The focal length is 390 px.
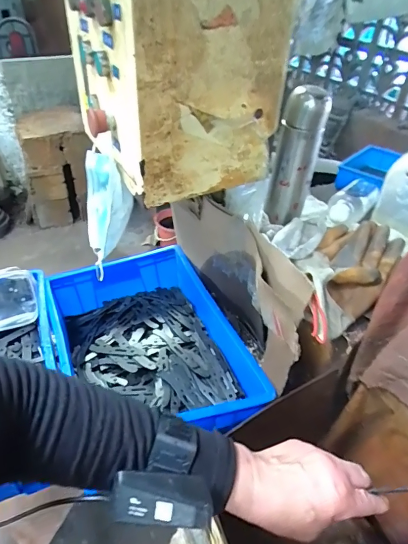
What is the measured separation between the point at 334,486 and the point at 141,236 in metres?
2.109

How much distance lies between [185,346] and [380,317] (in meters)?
0.361

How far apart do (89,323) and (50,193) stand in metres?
1.455

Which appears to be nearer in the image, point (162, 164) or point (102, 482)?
point (102, 482)

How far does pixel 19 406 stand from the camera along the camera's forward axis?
270 mm

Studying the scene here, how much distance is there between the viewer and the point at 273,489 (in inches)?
13.61

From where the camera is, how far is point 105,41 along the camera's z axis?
446mm

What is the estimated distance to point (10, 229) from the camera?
213.6 centimetres

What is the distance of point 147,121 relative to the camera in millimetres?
440

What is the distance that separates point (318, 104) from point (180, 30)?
256mm

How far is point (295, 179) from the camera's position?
64.4 centimetres

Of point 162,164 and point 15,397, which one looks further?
point 162,164

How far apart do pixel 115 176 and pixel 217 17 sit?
0.248 meters

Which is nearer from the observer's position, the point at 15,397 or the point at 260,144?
the point at 15,397

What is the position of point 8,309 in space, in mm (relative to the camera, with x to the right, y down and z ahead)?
(-393, 74, 768)

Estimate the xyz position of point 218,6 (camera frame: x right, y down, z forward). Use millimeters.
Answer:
(15, -277, 394)

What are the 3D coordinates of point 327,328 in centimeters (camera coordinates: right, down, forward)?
(16.1, 7.2, 52.3)

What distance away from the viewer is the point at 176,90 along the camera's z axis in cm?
42.9

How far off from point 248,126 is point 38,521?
104.6 cm

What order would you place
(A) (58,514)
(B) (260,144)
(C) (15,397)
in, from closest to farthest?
(C) (15,397) < (B) (260,144) < (A) (58,514)

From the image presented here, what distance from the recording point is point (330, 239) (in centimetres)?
60.8

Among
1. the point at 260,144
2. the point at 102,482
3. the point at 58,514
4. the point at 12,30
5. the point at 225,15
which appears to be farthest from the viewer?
the point at 12,30

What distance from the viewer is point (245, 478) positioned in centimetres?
34.2
